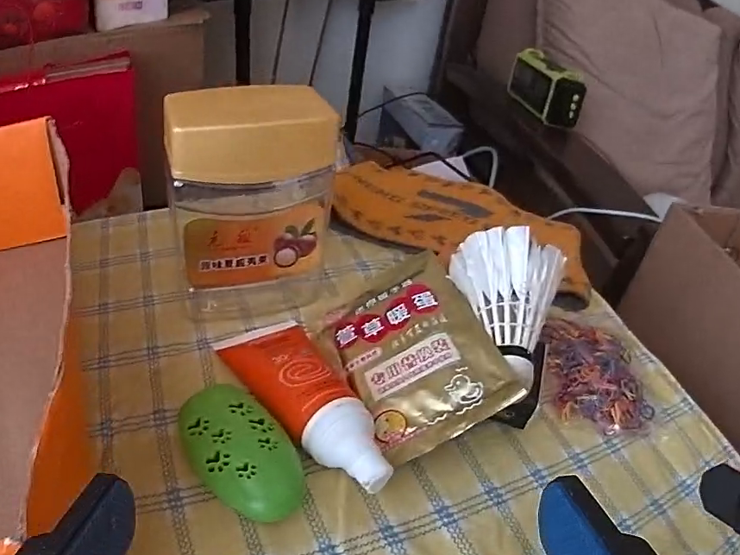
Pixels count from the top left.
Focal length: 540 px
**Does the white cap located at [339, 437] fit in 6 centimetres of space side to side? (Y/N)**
Y.

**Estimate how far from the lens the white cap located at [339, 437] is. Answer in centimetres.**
23.1 centimetres.

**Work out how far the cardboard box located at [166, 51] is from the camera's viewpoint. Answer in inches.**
22.4 inches.

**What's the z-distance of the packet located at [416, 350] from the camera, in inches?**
10.7 inches.

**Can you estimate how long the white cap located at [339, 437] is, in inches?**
1.7 inches.

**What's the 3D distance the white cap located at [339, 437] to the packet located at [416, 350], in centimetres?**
6.8 centimetres.

